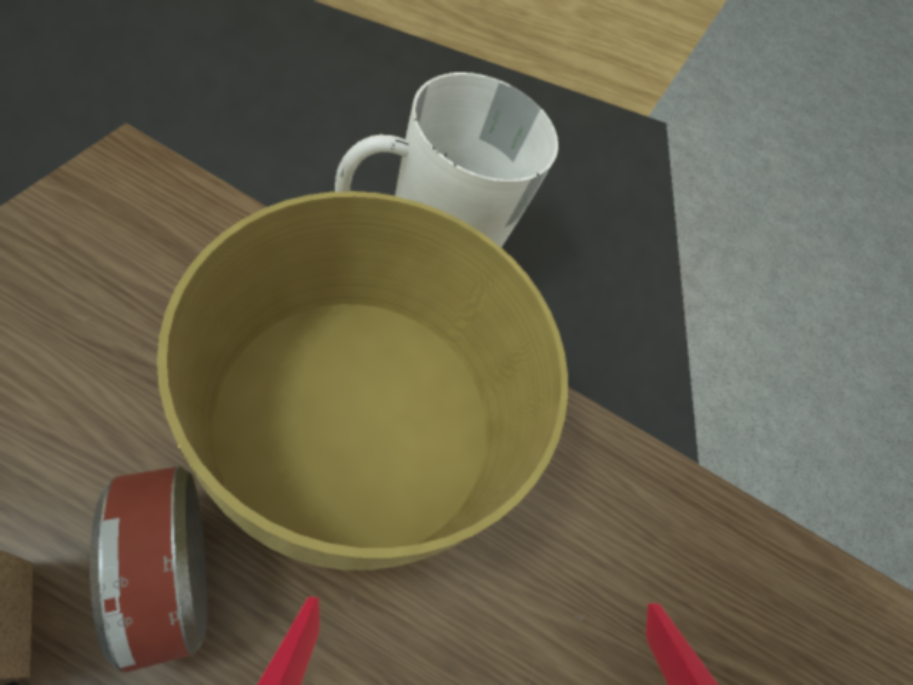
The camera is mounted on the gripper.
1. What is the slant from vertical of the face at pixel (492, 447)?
12°
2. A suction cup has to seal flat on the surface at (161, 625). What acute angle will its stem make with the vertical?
46°
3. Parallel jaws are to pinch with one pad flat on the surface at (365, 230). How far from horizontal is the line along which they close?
3°
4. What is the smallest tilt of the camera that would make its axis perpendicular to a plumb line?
57°
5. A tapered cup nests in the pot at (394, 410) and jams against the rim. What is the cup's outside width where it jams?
8 inches
